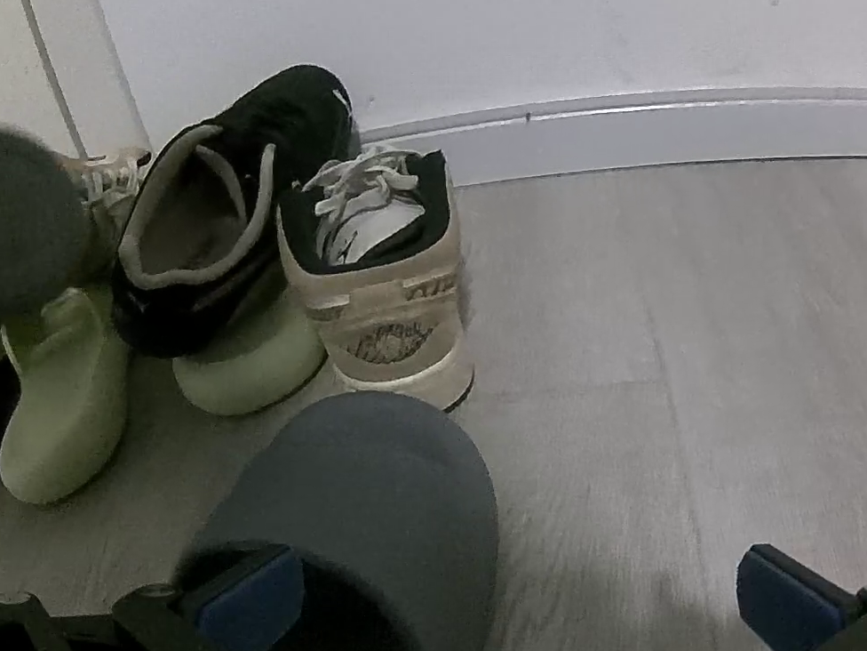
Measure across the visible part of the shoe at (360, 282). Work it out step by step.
Physical size ≈ 7.6 cm
Edges: (296, 289), (458, 272)
Size in pixels = sqrt((458 - 296)^2 + (289 - 272)^2) = 163 px
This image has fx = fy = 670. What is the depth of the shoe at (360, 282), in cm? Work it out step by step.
Depth = focal length * physical size / size in pixels = 670 * 7.6 / 163 = 31.2 cm
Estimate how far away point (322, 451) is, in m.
0.23
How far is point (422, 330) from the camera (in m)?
0.30
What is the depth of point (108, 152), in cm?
47.1
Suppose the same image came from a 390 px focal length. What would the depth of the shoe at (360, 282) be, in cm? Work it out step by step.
Depth = focal length * physical size / size in pixels = 390 * 7.6 / 163 = 18.2 cm
